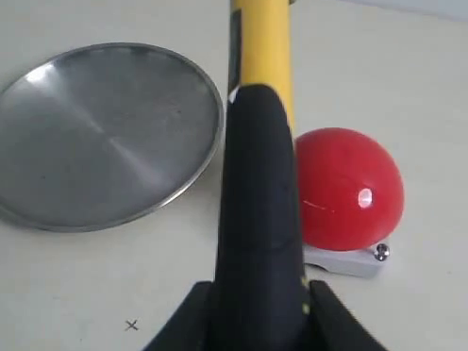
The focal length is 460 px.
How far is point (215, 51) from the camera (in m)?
0.45
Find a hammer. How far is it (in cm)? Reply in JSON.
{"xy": [261, 118], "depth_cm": 10.9}
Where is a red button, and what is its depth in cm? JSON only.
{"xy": [349, 189], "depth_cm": 27.0}
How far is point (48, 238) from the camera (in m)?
0.34
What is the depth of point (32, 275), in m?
0.32
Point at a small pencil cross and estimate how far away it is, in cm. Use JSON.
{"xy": [131, 325], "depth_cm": 29.7}
